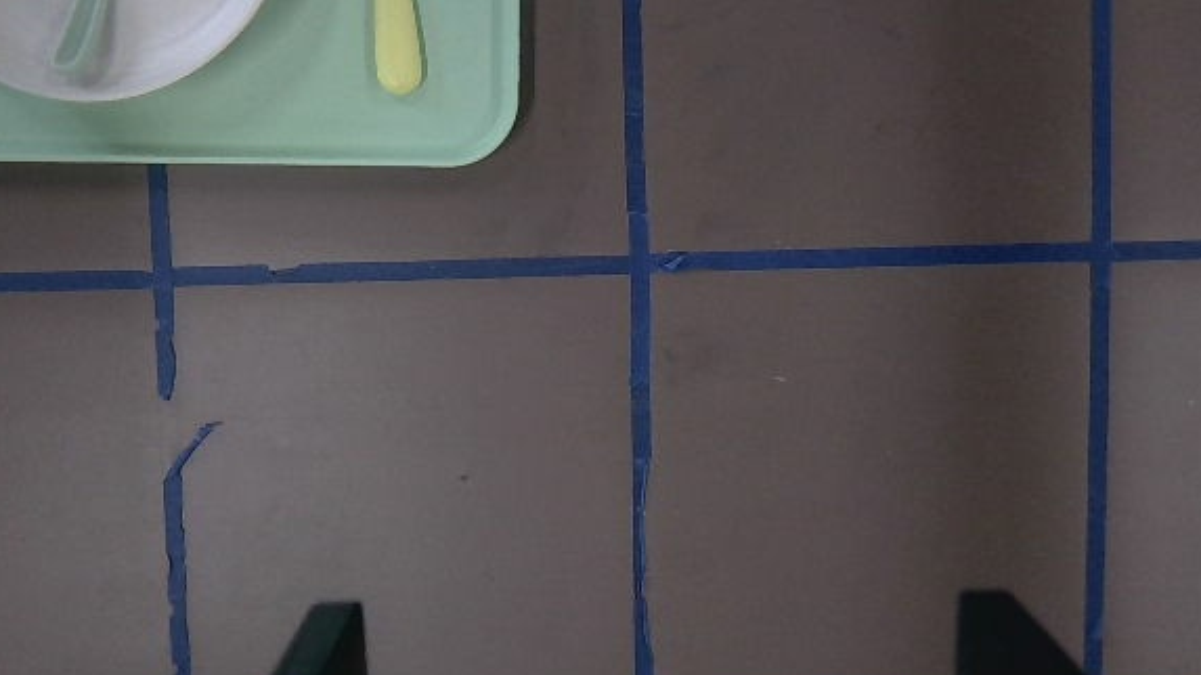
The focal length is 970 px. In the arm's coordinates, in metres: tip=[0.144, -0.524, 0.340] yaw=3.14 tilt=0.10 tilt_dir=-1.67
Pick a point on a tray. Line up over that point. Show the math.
Tray: at (292, 97)
Where the gripper would land: (606, 379)
Gap right in the image ~ -0.155 m
Gap up in the image ~ 0.148 m
Image right, in the arm's axes = (cos(yaw), sin(yaw)) = (cos(3.14), sin(3.14)) = (-1.000, 0.002)
Image up, in the arm's axes = (-sin(yaw), cos(yaw)) = (-0.002, -1.000)
Move = gap right * image right + gap up * image up = -0.155 * (-1.000, 0.002) + 0.148 * (-0.002, -1.000) = (0.155, -0.148) m
New position = tip + move = (0.144, -0.524) + (0.155, -0.148) = (0.299, -0.672) m
Distance to move = sqrt(0.155**2 + (-0.148)**2) = 0.214 m
Lined up to begin with (within 0.02 m)? 0.214 >= 0.02, so no
